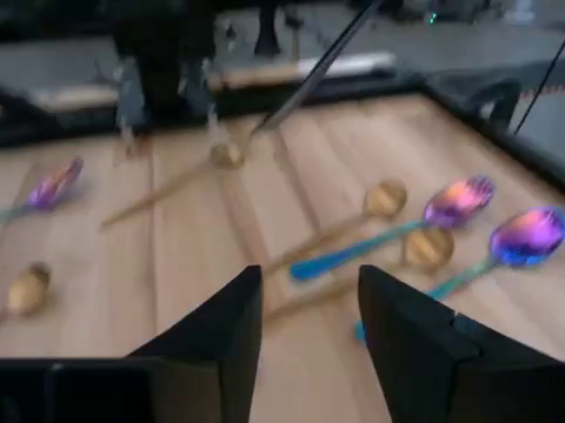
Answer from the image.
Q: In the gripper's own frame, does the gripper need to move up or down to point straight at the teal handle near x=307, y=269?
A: down
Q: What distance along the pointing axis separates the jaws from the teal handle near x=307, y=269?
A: 17.6 cm
